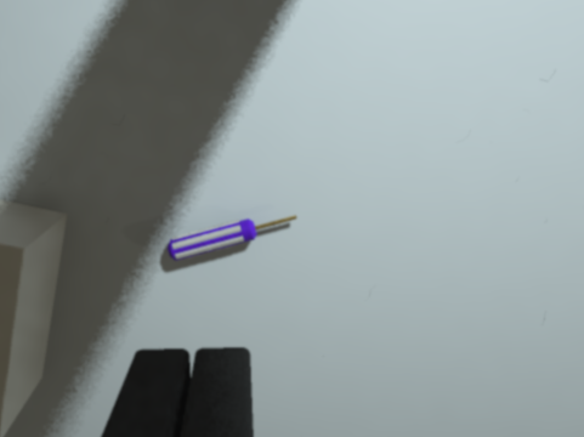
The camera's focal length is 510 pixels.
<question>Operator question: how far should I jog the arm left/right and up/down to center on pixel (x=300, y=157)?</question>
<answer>Right by 5.4 centimeters, up by 1.2 centimeters</answer>
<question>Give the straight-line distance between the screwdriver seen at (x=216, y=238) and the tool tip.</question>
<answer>27.9 centimeters</answer>
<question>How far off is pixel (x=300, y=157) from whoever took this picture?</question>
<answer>38.1 centimeters</answer>
